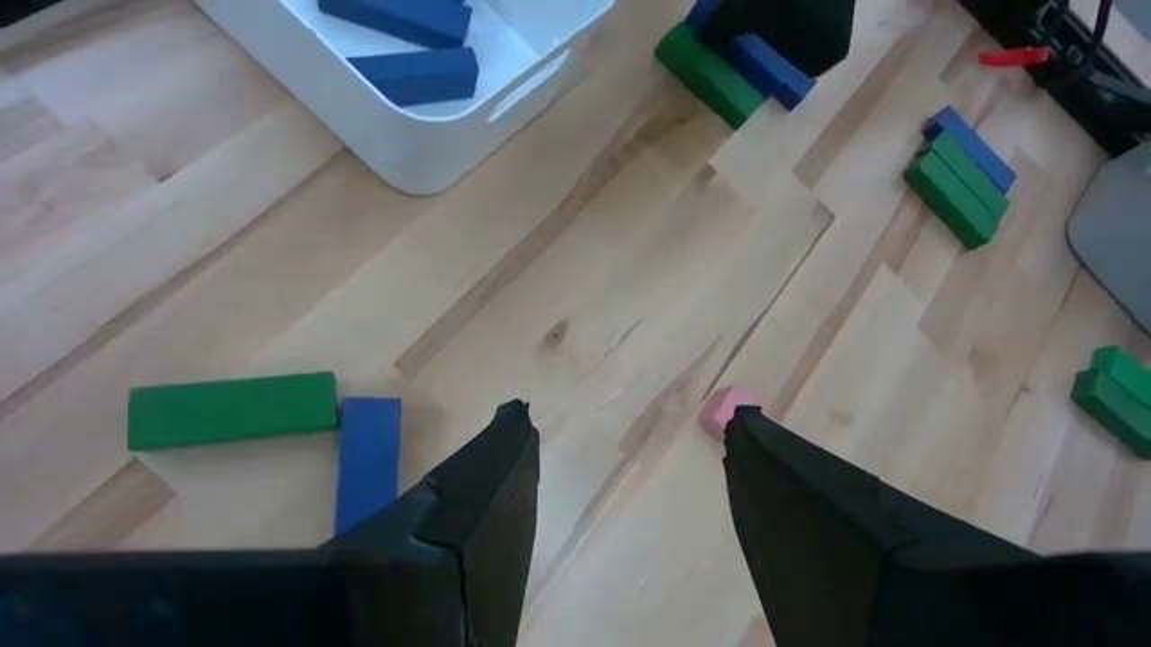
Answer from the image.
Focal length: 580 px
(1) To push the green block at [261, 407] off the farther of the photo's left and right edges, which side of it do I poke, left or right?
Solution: Left
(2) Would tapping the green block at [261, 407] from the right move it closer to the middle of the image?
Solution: No
